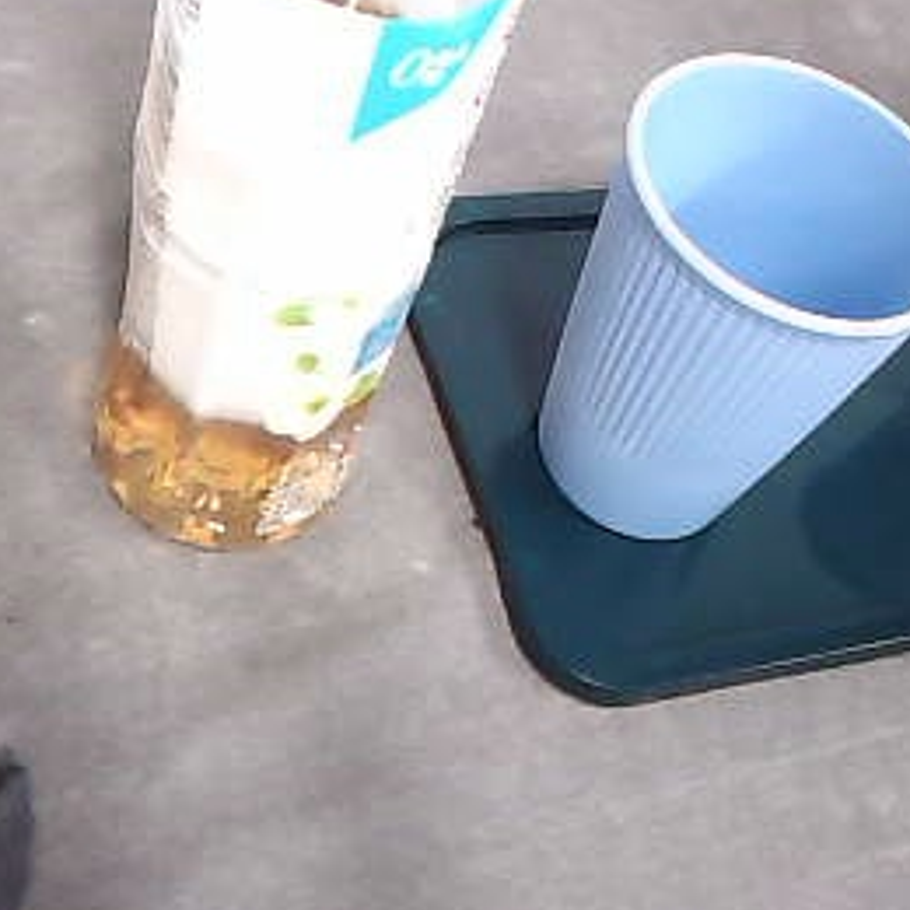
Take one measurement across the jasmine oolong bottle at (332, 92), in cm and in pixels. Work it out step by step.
Real size ~ 6.0 cm
Endpoints: (147, 65), (480, 114)
Size in pixels = sqrt((480 - 147)**2 + (114 - 65)**2) = 337 px
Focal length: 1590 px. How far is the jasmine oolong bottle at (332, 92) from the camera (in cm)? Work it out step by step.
Depth = focal length * real size / size in pixels = 1590 * 6.0 / 337 = 28.3 cm
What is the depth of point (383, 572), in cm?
39.6
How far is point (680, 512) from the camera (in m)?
0.405
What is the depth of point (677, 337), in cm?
34.7
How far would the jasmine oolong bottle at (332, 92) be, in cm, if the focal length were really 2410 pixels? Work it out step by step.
Depth = focal length * real size / size in pixels = 2410 * 6.0 / 337 = 42.9 cm
